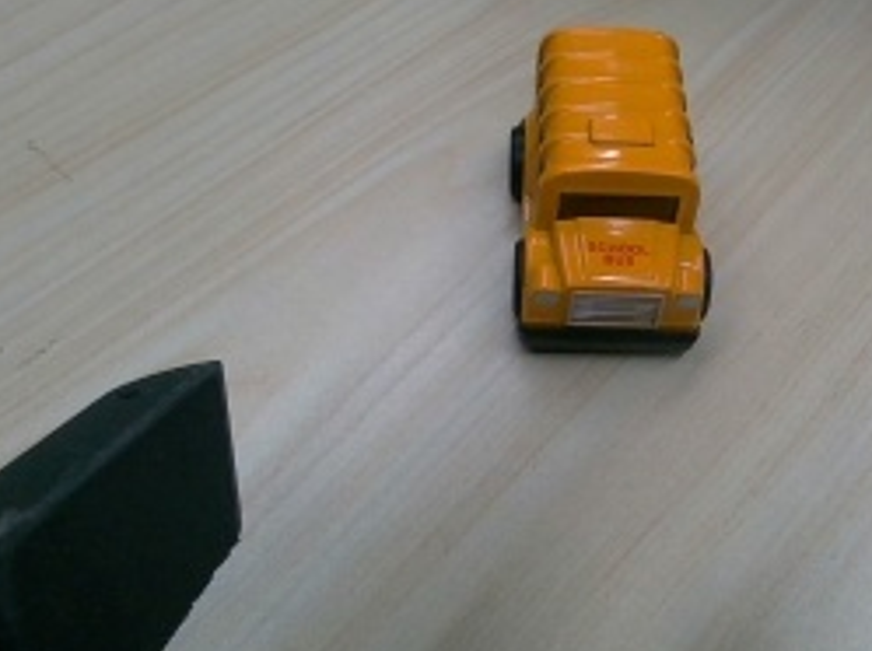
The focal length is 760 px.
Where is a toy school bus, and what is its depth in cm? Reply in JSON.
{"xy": [611, 250], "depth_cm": 14.4}
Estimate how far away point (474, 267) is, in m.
0.17
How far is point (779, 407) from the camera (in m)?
0.15
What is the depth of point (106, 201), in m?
0.18
